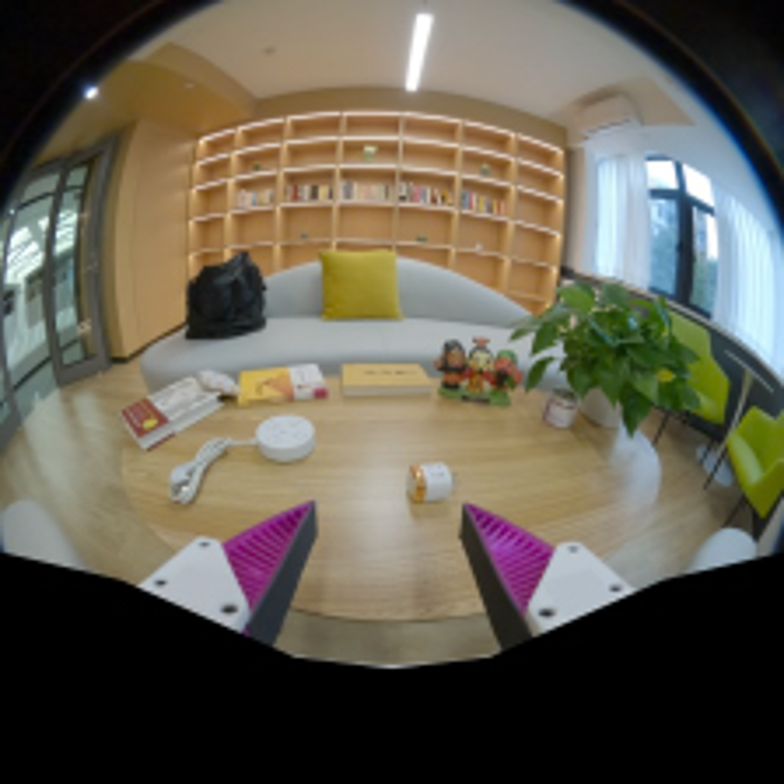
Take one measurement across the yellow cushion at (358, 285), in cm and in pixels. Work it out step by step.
Physical size ≈ 36.6 cm
Edge pixels: (323, 285), (397, 285)
Size in pixels = 397 − 323 = 74 px
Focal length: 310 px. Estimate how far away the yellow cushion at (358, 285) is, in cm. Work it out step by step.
Depth = focal length × physical size / size in pixels = 310 × 36.6 / 74 = 153.3 cm
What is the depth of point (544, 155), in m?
2.21
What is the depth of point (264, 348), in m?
1.05
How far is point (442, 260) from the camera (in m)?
2.80
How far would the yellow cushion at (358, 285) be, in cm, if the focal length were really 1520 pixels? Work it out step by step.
Depth = focal length × physical size / size in pixels = 1520 × 36.6 / 74 = 751.8 cm
